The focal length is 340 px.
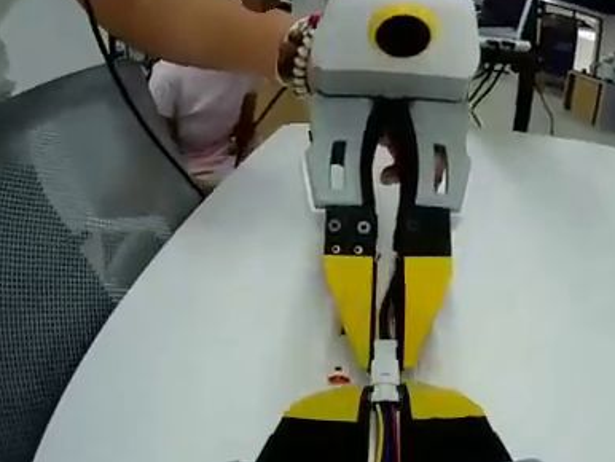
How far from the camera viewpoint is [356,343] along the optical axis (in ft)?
0.431

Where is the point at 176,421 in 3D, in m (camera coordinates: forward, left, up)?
(0.135, 0.068, -0.089)

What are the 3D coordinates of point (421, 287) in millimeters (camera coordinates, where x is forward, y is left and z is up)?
(130, -46, -23)

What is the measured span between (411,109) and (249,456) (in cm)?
17.8

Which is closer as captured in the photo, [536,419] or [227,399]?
[536,419]

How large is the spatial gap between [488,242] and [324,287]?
126mm

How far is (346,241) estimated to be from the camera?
0.140m

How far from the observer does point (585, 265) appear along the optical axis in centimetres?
18.2

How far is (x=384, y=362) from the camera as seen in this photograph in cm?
12.7

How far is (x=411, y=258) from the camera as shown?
0.436 feet

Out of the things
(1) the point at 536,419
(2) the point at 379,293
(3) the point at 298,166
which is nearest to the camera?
(1) the point at 536,419

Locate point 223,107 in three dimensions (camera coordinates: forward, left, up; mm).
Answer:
(795, 221, 306)

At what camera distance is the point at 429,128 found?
0.150 m

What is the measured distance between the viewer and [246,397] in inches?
5.71

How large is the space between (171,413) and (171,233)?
0.190m

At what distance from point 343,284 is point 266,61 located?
204 mm

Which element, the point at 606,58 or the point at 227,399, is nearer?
the point at 227,399

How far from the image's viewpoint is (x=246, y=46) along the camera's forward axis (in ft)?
0.830

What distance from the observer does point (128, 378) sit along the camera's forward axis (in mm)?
158

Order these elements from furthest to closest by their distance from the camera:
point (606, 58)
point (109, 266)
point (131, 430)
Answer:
point (606, 58) > point (109, 266) > point (131, 430)

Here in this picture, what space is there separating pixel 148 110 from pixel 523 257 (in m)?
0.348

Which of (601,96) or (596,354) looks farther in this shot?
(601,96)

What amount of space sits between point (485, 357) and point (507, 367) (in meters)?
0.013
